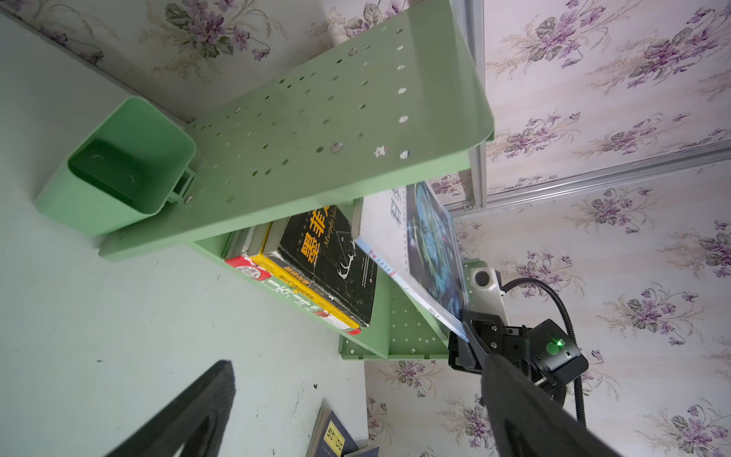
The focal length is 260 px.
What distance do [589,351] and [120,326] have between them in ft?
2.890

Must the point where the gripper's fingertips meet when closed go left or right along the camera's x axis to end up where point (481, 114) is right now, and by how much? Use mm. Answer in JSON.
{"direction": "right", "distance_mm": 62}

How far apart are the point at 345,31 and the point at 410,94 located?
0.735ft

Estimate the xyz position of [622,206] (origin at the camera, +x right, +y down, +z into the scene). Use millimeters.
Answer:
(660, -46, 642)

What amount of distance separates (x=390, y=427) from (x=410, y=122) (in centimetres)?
84.6

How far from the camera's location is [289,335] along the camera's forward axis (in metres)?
0.479

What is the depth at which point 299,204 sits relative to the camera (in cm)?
16.5

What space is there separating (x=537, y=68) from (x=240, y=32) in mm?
427

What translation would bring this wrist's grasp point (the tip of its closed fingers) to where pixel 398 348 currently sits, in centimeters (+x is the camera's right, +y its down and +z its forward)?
(8.6, 20.6, 48.0)

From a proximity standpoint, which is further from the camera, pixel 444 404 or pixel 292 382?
pixel 444 404

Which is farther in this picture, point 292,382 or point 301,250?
point 292,382

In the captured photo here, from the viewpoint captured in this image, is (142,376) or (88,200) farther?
(142,376)

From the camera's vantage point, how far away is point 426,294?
0.242 meters

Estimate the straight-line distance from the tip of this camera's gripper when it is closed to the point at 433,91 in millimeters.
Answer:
149

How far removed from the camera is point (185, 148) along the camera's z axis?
0.259 m

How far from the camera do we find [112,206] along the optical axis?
20.5 centimetres

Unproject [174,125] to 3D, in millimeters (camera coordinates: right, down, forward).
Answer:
(-178, -90, 246)

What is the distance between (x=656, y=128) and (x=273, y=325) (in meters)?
0.847

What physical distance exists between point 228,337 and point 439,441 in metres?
0.645

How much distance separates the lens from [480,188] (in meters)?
0.618

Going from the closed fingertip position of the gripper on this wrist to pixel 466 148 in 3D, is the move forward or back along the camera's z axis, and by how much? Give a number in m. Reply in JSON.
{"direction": "forward", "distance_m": 0.029}

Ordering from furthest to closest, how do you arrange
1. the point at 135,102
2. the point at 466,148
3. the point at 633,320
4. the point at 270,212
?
1. the point at 633,320
2. the point at 135,102
3. the point at 270,212
4. the point at 466,148

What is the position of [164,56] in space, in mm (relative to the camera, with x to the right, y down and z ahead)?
(-236, -191, 308)

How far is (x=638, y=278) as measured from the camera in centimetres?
60.1

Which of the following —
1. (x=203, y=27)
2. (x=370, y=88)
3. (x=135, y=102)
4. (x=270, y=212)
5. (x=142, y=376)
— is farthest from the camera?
(x=203, y=27)

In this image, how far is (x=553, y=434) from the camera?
0.205 feet

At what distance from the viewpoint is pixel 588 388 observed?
592mm
